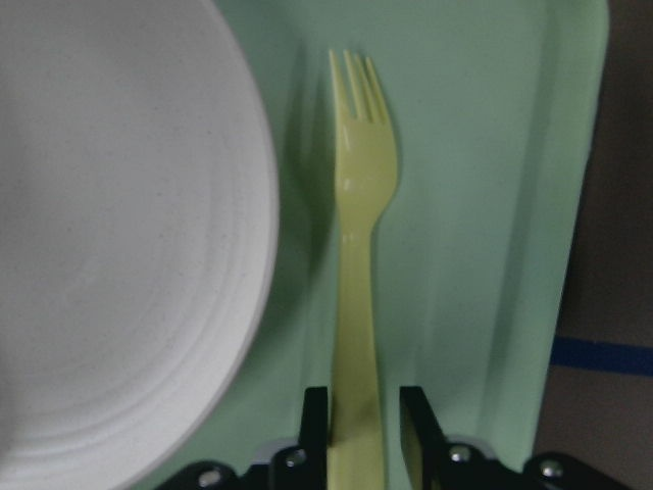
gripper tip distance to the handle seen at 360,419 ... 2 millimetres
